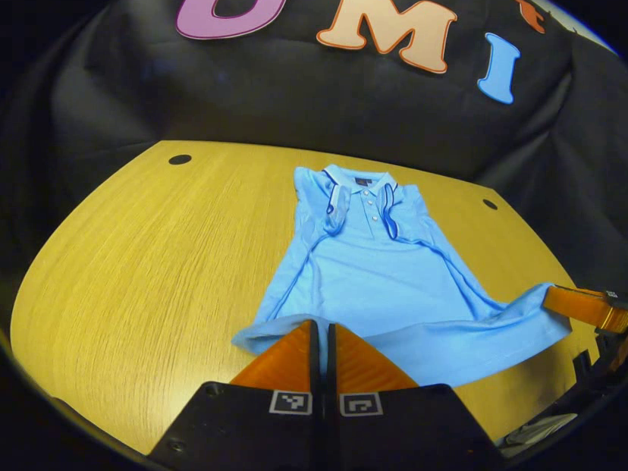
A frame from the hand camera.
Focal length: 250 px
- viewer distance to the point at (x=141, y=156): 18 inches
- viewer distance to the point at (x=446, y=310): 10 inches
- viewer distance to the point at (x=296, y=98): 19 inches
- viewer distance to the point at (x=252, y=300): 9 inches
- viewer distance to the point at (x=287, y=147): 22 inches
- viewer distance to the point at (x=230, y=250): 11 inches
